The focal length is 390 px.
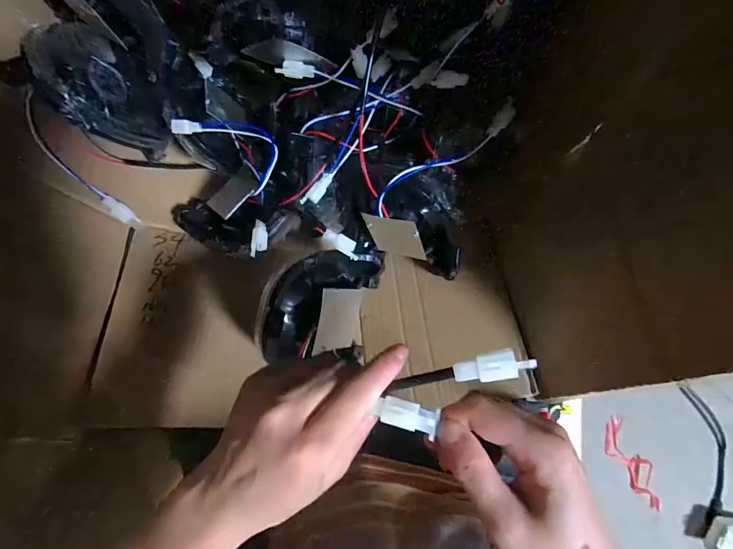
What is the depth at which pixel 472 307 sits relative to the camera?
0.42m

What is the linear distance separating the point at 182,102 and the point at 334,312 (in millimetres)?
307

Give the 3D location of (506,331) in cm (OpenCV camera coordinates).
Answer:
(14.2, 5.8, 39.2)

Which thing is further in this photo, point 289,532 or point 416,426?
point 289,532

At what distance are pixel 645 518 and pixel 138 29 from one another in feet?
4.09

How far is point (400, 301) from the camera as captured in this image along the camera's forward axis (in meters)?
0.45

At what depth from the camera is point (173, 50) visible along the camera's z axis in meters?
0.41

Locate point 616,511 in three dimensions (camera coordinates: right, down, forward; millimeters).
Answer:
(561, 532, 870)

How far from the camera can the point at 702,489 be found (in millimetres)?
797

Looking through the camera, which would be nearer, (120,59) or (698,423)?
(120,59)

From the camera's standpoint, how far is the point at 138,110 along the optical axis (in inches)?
16.54

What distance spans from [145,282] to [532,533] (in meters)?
0.38

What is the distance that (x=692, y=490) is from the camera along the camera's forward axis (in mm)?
814

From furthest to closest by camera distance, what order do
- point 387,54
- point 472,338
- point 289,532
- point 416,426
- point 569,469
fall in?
point 472,338
point 387,54
point 289,532
point 416,426
point 569,469

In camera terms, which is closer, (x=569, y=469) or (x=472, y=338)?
(x=569, y=469)

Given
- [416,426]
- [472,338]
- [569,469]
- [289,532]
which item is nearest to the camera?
[569,469]

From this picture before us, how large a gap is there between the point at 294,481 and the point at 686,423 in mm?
1004

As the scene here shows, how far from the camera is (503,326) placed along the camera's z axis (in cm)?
39.6

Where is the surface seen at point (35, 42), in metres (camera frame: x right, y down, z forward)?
(-0.298, -0.209, 0.351)

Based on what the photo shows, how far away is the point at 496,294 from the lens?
415mm

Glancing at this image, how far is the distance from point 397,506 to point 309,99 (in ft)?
1.30

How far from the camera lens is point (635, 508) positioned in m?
0.86

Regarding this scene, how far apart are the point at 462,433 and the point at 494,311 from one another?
0.795ft
